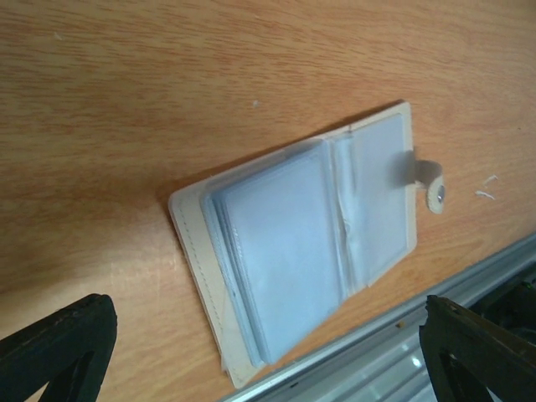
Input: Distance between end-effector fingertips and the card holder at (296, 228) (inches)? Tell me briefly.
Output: About 2.6 in straight-line.
